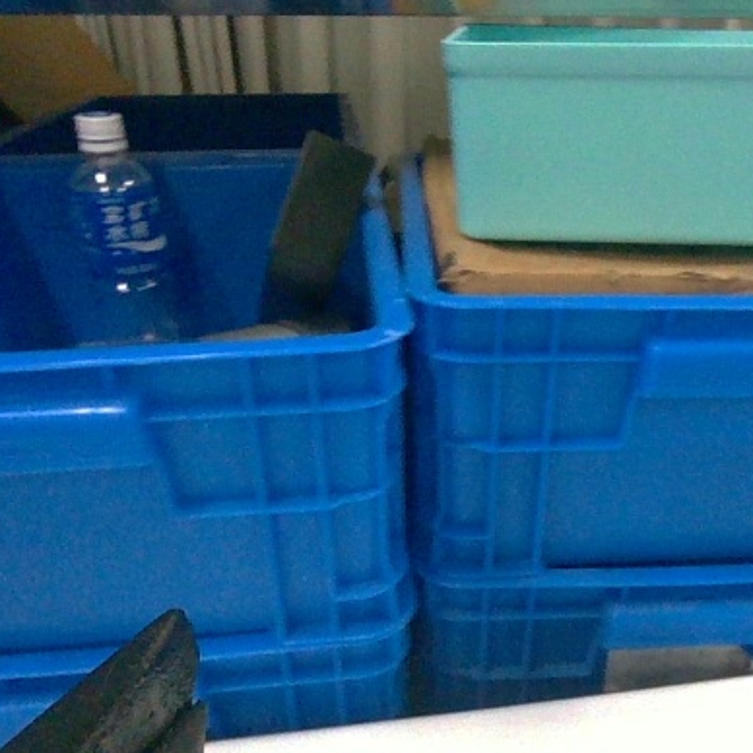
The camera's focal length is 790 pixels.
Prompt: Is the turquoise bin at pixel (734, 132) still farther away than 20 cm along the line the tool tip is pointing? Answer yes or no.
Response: Yes.

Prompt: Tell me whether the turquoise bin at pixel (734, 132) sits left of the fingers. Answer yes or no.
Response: No.

